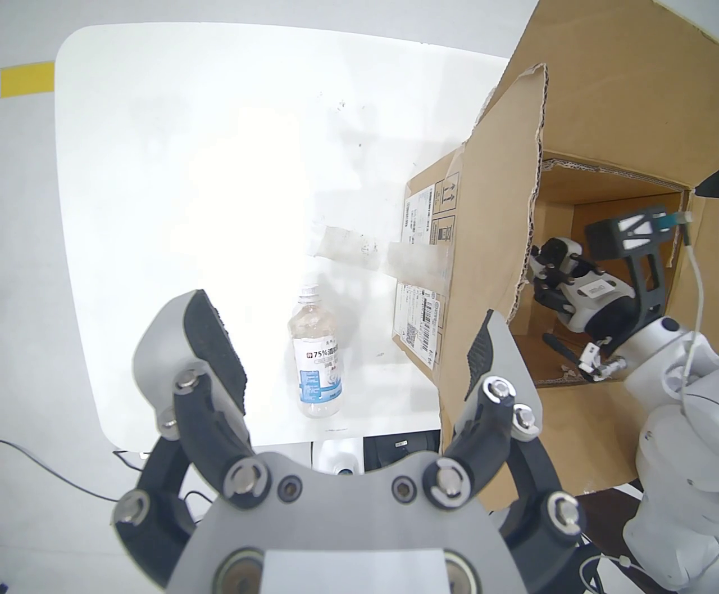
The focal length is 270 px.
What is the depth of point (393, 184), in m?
0.38
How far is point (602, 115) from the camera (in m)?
0.21
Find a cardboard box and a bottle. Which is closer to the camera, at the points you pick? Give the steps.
Cardboard box: pixel (600, 120), depth ≈ 21.4 cm
Bottle: pixel (313, 324), depth ≈ 34.8 cm
Depths: 21.4 < 34.8
Answer: cardboard box
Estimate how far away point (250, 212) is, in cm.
35.9
